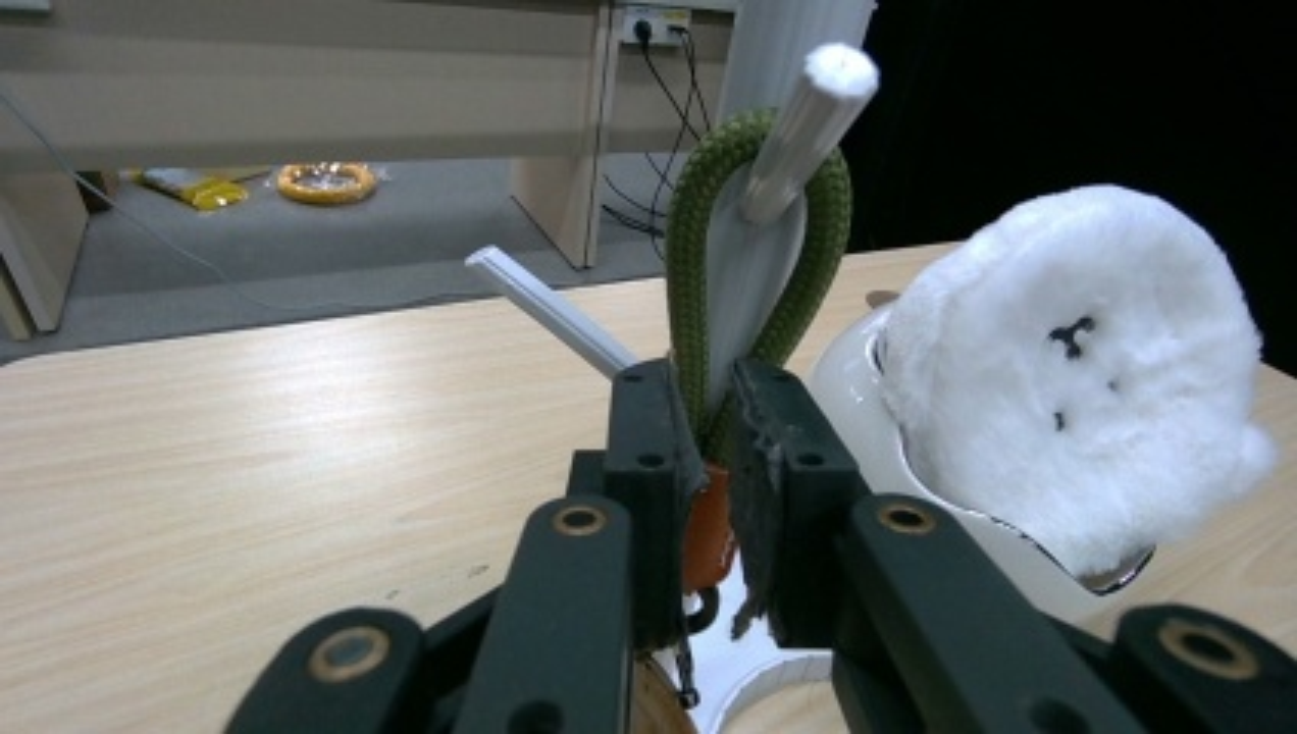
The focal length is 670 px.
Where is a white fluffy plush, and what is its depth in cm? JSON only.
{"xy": [1075, 347], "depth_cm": 22.8}
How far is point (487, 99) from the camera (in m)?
1.510
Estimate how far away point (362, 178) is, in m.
2.093
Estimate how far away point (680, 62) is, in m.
1.608
